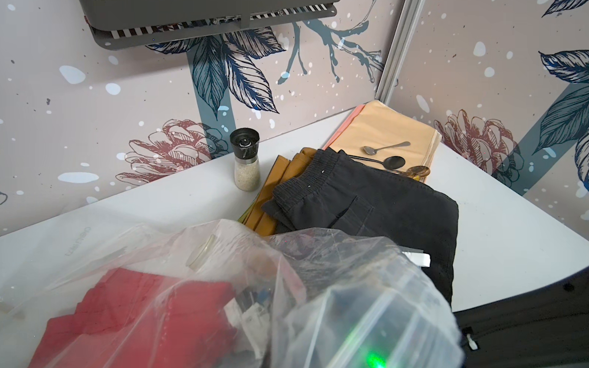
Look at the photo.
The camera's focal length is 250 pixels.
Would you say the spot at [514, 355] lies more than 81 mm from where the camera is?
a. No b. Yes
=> b
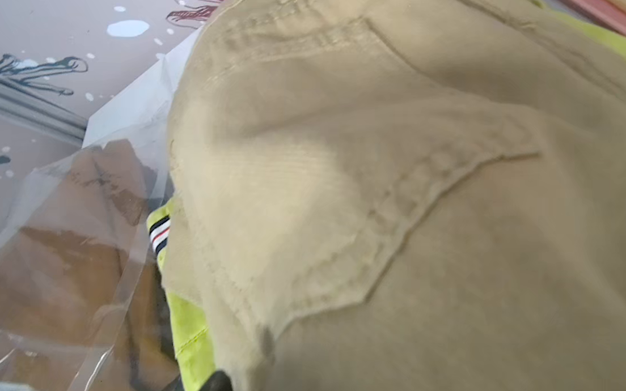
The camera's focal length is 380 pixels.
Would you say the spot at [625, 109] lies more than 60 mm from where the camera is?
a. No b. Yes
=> b
